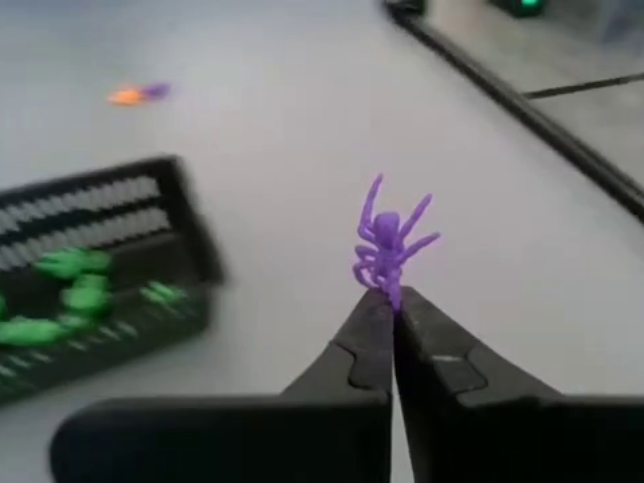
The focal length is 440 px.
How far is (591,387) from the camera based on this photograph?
229 millimetres

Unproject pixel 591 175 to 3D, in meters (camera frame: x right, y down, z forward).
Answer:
(0.228, -0.056, 0.354)

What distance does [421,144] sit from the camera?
0.378 m

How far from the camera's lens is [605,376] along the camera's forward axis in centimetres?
23.3

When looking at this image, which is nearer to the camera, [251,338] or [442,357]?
[442,357]

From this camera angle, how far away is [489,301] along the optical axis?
0.873 ft

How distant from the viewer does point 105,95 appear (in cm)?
41.0

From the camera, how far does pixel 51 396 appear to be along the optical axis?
0.221 m

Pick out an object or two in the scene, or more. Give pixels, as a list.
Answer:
- small purple spider [388, 242]

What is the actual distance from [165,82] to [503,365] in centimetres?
44.3

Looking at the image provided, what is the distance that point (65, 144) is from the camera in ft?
1.178

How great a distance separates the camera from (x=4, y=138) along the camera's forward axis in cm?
36.2

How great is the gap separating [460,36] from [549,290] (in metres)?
2.732

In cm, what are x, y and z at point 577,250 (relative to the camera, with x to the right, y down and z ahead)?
(18.1, 0.6, 29.7)

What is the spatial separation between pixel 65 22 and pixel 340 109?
35.4 centimetres

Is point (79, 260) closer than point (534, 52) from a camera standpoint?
Yes

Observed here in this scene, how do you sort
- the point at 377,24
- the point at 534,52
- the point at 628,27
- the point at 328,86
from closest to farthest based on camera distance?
1. the point at 328,86
2. the point at 377,24
3. the point at 534,52
4. the point at 628,27

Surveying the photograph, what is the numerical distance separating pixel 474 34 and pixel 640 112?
106.0 centimetres
